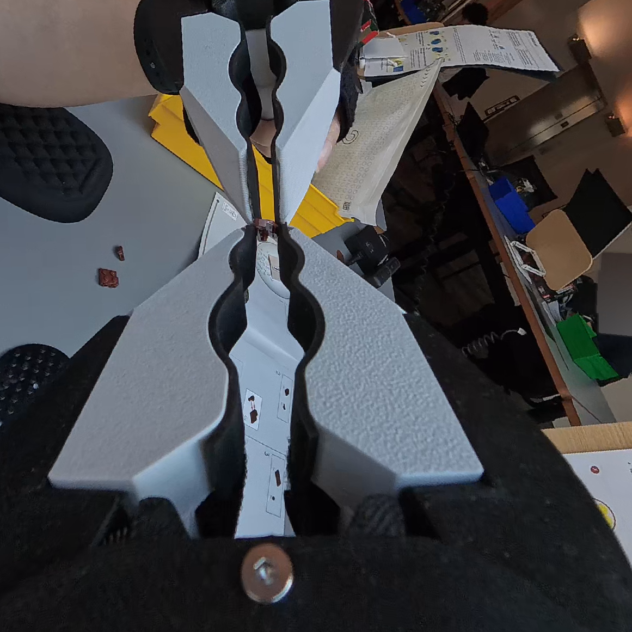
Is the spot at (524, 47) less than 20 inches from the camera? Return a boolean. false
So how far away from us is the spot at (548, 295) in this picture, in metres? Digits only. 2.173
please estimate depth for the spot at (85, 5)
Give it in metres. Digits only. 0.274
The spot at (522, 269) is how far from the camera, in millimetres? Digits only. 2097
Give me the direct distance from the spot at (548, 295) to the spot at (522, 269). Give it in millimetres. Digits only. 201
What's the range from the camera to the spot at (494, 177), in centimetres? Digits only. 271.0
